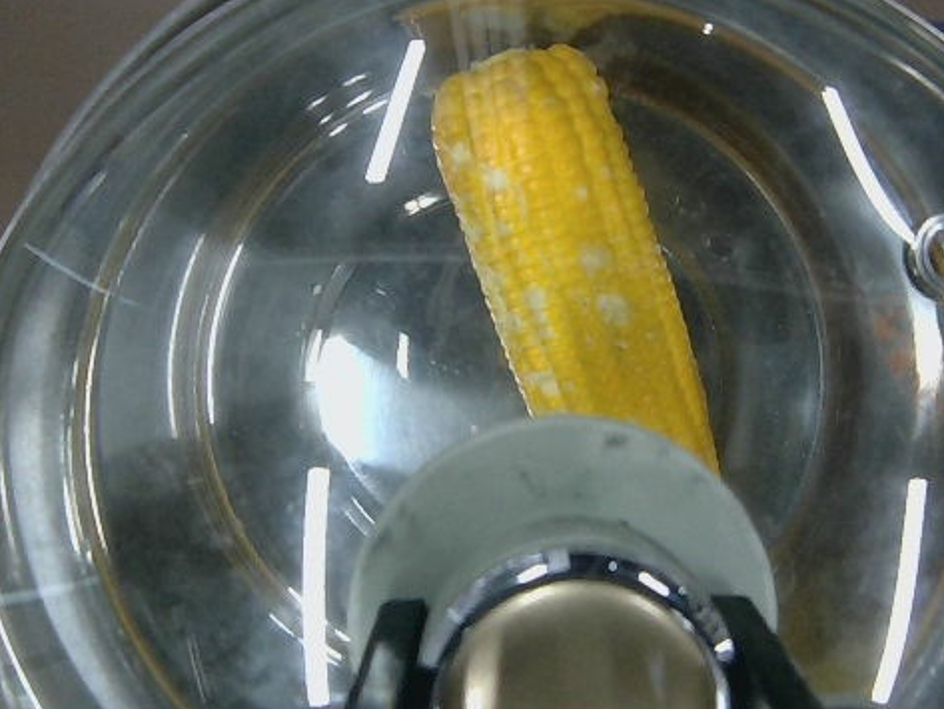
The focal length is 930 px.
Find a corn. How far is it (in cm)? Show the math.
Pixel: (533, 154)
Endpoints: (487, 303), (657, 244)
Apparent size = √((657 - 487)² + (303 - 244)²) = 180 px
Actual size ≈ 4.6 cm
Depth = focal length × actual size / apparent size = 930 × 4.6 / 180 = 23.8 cm
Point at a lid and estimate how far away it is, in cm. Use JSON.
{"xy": [232, 332], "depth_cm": 24.3}
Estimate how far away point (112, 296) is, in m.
0.20
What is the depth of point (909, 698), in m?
0.22
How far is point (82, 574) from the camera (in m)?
0.20
